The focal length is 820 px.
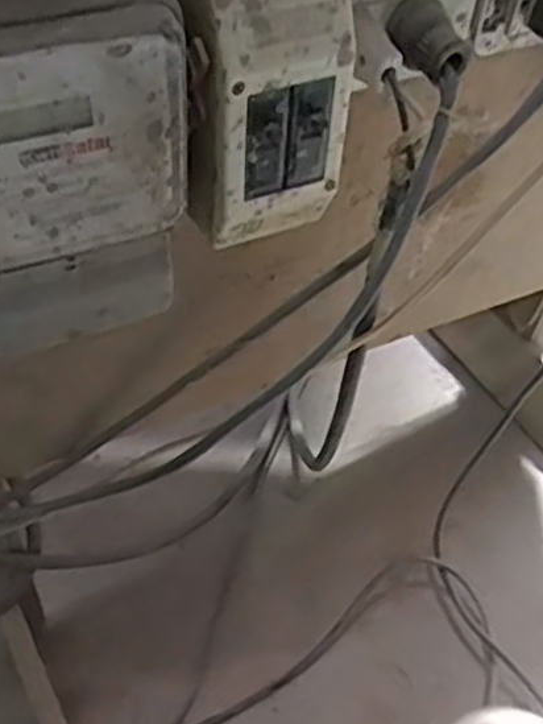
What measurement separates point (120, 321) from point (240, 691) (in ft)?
1.349

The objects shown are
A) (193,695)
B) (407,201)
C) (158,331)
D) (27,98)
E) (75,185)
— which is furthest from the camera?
(193,695)

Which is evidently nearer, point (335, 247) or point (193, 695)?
point (335, 247)

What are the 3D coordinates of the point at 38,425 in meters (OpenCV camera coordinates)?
(-0.160, 0.044, 0.569)

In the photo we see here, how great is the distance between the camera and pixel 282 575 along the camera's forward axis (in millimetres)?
812

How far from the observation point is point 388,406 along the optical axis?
3.168 ft

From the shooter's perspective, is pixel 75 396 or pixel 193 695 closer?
pixel 75 396

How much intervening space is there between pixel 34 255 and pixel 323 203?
15.7 centimetres

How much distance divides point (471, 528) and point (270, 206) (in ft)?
1.673

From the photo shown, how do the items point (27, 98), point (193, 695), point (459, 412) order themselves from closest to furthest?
point (27, 98) → point (193, 695) → point (459, 412)

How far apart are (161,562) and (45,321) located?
40.4 cm

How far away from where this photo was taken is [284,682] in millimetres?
747

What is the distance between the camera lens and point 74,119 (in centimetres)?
36.9

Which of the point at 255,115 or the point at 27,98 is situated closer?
the point at 27,98

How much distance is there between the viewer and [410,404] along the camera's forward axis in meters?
0.967

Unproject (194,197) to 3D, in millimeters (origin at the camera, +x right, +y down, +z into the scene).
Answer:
(-40, -85, 435)

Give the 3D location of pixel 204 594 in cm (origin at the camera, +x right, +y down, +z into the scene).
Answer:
(-6.5, 22.8, 79.6)

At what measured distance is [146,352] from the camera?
0.575 metres

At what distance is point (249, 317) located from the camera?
0.606 meters

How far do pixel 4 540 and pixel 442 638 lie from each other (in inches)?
16.11

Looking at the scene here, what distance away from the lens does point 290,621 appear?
0.770 meters

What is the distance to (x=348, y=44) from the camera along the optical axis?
0.395m

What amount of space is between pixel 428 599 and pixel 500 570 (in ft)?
0.264
